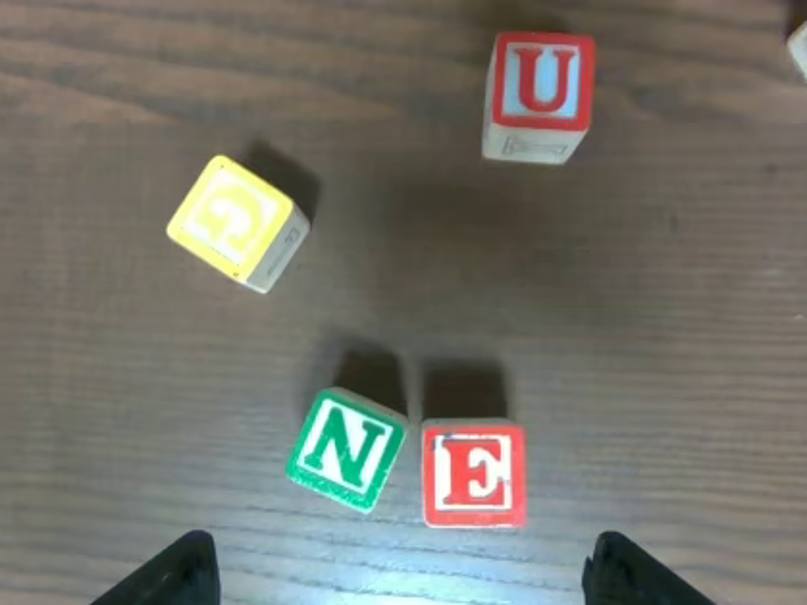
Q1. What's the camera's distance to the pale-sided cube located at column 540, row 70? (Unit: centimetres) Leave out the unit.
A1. 19.0

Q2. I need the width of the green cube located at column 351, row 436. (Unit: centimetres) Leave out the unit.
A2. 2.9

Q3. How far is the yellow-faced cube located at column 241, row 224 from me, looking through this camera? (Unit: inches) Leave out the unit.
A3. 7.5

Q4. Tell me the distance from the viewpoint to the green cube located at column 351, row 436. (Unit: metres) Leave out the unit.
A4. 0.188

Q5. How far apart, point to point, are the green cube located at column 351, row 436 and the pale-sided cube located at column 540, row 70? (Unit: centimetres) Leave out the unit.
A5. 12.5

